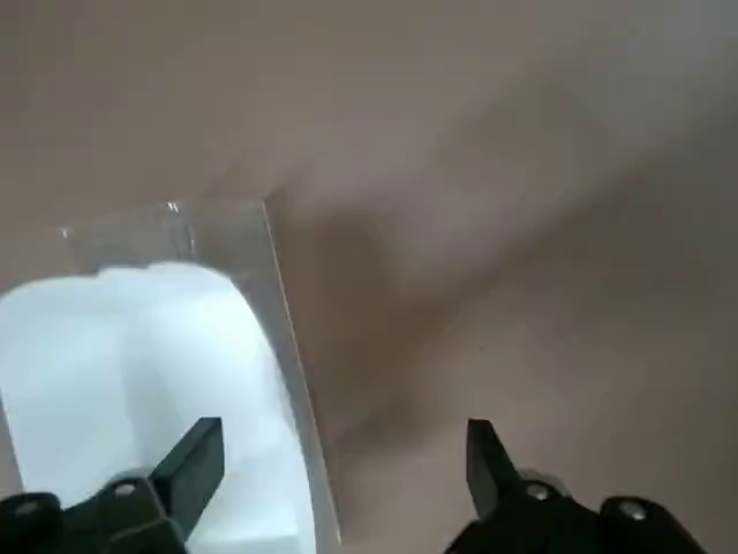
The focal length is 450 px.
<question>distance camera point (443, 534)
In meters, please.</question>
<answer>0.274 m.</answer>
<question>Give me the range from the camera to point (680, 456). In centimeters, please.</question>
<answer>23.3 cm.</answer>
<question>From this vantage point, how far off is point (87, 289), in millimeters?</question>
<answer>210 mm.</answer>
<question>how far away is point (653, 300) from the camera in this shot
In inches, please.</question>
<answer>8.8 in.</answer>
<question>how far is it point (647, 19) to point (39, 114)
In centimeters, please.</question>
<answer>35.6 cm.</answer>
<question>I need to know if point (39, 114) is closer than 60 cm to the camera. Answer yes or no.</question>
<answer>Yes.</answer>
